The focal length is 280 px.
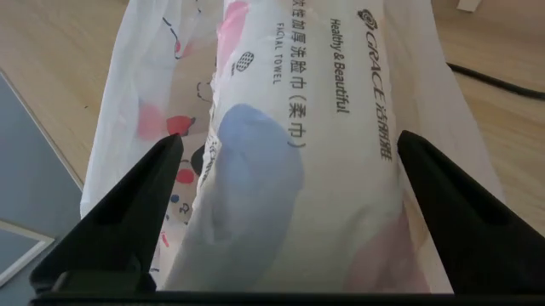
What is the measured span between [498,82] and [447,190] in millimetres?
253

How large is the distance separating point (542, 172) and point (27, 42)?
66.9 cm

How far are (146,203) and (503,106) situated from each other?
1.000ft

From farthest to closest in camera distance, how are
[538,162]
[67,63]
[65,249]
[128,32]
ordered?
[67,63] → [538,162] → [128,32] → [65,249]

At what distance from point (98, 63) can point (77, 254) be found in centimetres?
39.6

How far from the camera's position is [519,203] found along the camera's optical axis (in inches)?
7.71

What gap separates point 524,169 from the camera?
0.211 m

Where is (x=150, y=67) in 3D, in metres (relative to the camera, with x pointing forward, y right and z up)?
(0.172, -0.074, 0.052)

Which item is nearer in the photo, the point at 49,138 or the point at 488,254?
the point at 488,254

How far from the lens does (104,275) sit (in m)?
0.060

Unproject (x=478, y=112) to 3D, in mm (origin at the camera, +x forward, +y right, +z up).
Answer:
(249, 188, 36)

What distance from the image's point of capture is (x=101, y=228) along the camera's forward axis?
73 mm

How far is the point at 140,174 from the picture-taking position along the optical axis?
0.093 metres

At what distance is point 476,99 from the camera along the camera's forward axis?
259 millimetres

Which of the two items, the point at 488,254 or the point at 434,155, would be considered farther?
the point at 434,155

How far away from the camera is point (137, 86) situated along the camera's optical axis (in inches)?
6.51

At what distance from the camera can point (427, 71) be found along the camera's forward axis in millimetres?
196
